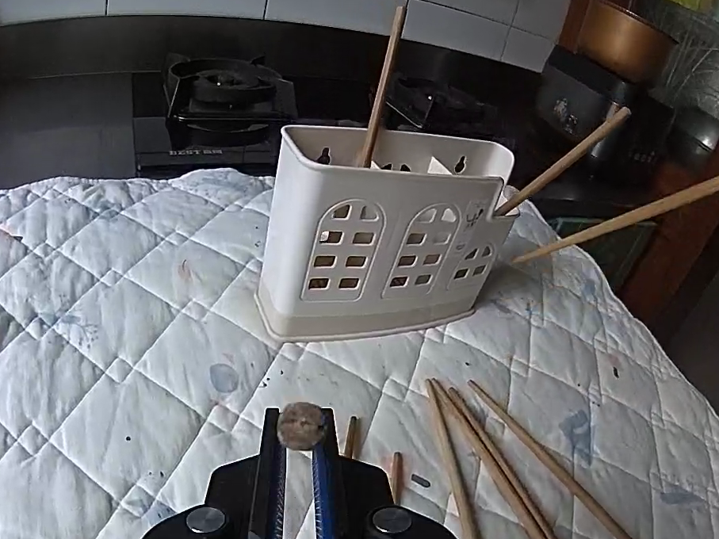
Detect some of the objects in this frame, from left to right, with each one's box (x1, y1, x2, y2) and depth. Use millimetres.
1. black gas stove: [132, 55, 370, 177], 706 mm
2. white plastic utensil holder: [258, 125, 515, 341], 327 mm

